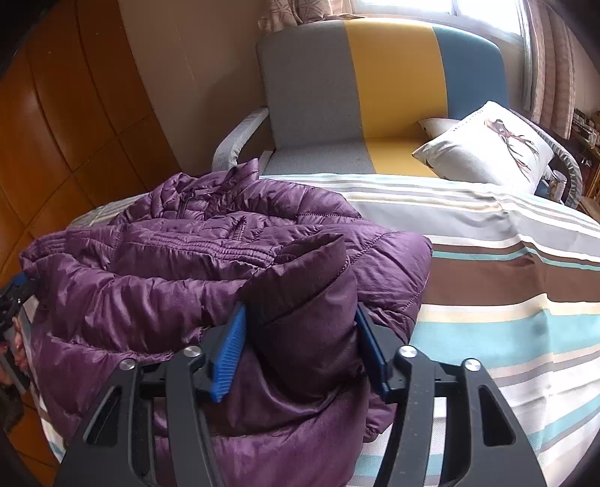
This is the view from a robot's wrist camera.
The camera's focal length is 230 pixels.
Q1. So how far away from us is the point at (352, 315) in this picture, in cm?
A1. about 10.2 cm

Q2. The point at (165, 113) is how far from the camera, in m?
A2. about 1.164 m

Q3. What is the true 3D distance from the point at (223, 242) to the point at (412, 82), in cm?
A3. about 91.9 cm

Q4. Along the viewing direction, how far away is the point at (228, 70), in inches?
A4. about 36.8 in

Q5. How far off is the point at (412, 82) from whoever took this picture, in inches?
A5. about 24.8 in

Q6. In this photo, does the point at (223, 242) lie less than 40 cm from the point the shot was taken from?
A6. yes

